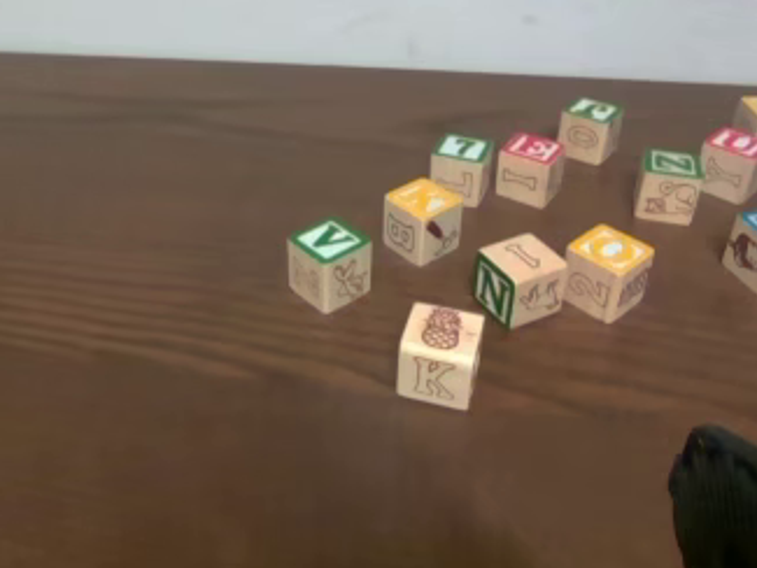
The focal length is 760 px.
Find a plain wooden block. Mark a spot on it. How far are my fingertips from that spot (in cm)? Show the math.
Where the fingertips would meet: pixel (294, 470), depth ≈ 9.5 cm
Plain wooden block: pixel (520, 268), depth ≈ 34.1 cm
Ahead = object depth - fingertip depth = 34.1 - 9.5 = 24.6 cm
Right of the fingertips ≈ 9.9 cm
Down from the fingertips ≈ -0.4 cm
Distance = √(ahead² + right² + down²) = √(24.6² + 9.9² + (-0.4)²) = 26.5 cm
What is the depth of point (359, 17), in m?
0.603
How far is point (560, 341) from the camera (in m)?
0.344
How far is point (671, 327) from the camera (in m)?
0.349
